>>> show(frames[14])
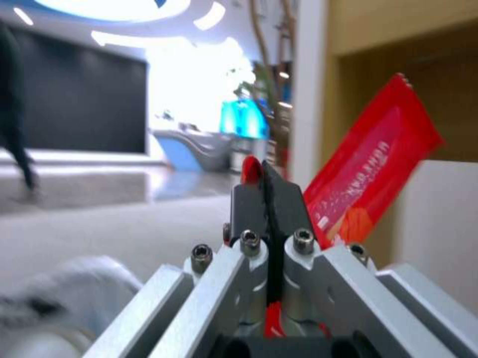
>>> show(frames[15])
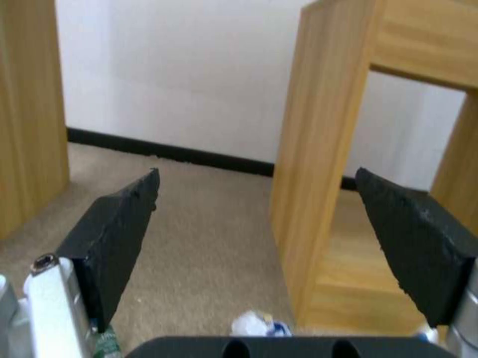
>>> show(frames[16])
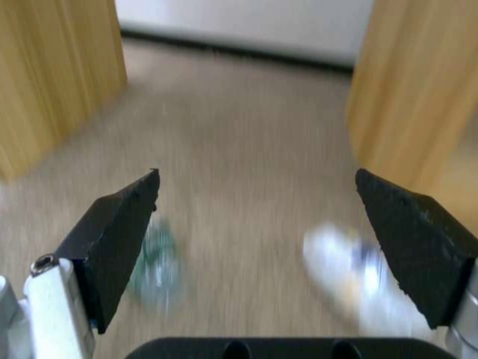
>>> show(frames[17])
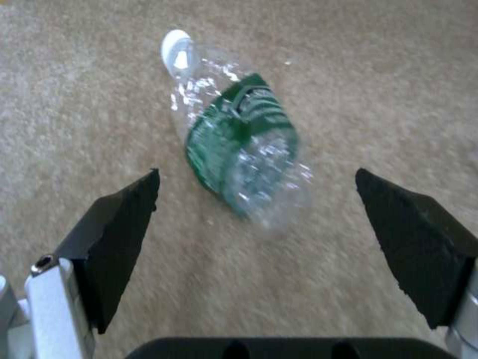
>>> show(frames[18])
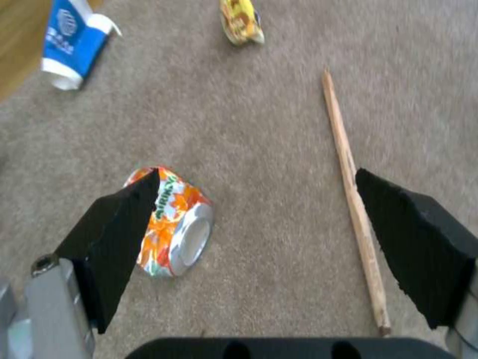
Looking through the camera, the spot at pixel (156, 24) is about 41.1 cm away.
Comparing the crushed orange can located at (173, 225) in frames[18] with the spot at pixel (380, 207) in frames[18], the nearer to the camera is the spot at pixel (380, 207) in frames[18].
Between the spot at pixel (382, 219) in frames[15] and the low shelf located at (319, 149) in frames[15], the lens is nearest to the spot at pixel (382, 219) in frames[15].
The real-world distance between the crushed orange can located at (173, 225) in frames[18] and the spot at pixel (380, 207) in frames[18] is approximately 19.9 cm.
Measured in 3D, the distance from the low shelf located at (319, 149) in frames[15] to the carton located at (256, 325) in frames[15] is 25.4 cm.
